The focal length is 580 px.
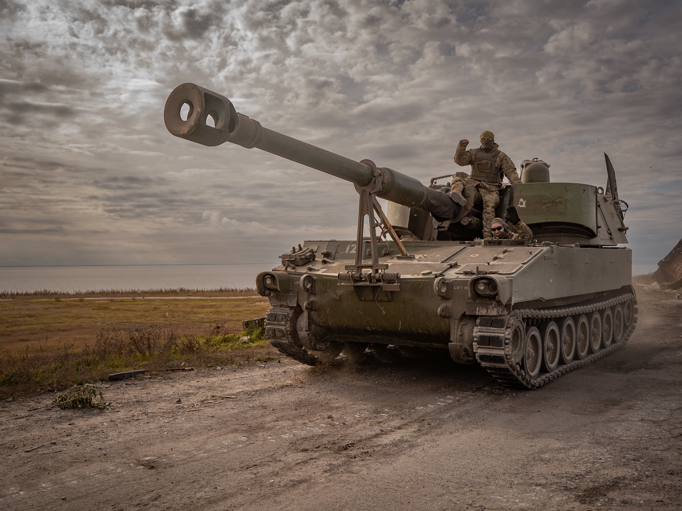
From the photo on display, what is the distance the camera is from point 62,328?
52.9ft

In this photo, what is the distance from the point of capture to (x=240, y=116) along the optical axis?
5284 mm

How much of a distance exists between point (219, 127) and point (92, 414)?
11.0ft

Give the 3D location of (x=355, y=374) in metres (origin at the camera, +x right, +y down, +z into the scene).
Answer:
(0.20, 1.68, 8.25)

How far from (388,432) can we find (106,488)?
2.41 metres

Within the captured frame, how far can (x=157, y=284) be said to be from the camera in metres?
79.3

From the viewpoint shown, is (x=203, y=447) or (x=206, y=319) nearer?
(x=203, y=447)

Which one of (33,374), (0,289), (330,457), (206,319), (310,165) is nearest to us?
(330,457)

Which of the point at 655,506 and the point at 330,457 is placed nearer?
the point at 655,506

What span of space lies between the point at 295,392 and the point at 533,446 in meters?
3.14

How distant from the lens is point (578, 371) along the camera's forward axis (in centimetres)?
851

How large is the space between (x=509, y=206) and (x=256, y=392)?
4.74 metres

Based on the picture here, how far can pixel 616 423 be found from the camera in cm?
544

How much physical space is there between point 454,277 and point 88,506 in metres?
4.47

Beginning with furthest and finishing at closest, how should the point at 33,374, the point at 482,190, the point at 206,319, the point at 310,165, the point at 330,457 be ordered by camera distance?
1. the point at 206,319
2. the point at 482,190
3. the point at 33,374
4. the point at 310,165
5. the point at 330,457

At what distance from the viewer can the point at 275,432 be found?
212 inches

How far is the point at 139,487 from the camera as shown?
4.05 meters

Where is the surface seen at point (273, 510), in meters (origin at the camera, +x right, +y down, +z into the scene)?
(-0.42, 1.58, 3.61)

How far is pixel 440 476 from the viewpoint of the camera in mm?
4150

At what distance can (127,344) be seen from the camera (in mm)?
10394

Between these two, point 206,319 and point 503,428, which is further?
point 206,319

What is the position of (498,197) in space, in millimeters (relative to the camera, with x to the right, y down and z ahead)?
(2457, -913, 9054)

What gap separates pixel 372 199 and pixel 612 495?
4.35 metres
